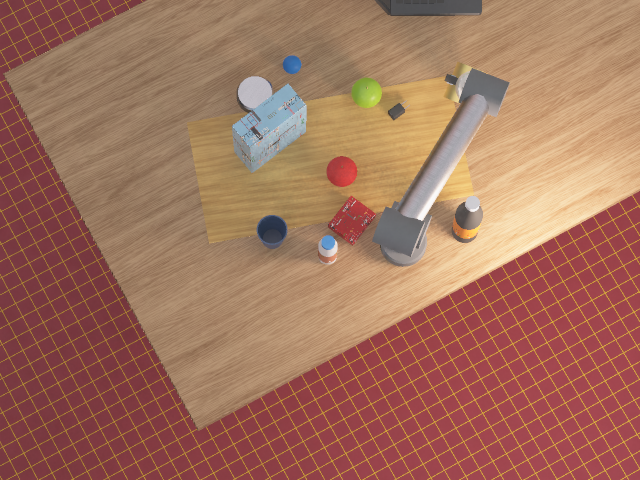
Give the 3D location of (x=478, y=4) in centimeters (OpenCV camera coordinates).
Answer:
(36.6, -54.3, 492.2)

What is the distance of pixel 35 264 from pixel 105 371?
1.105ft

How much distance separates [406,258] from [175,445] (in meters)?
0.97

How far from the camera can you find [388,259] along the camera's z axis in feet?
15.61

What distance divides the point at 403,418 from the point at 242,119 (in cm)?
110.6

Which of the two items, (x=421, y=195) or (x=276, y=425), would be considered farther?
(x=276, y=425)

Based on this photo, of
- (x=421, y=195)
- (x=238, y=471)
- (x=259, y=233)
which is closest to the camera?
(x=421, y=195)

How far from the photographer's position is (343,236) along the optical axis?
4768mm

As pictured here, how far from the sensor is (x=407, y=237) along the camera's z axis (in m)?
4.37

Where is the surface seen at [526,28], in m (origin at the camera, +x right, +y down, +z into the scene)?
(0.476, -0.488, 4.921)

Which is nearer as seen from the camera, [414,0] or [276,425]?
[414,0]

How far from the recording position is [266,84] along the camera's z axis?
484.2cm

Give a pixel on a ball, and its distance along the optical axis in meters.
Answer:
(291,64), 4.849 meters

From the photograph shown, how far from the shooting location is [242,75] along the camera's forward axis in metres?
4.88

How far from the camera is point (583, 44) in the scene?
4913 mm

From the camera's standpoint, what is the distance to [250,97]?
4.83 meters

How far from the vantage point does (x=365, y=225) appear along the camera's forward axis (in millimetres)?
4770

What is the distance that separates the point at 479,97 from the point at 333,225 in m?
0.48
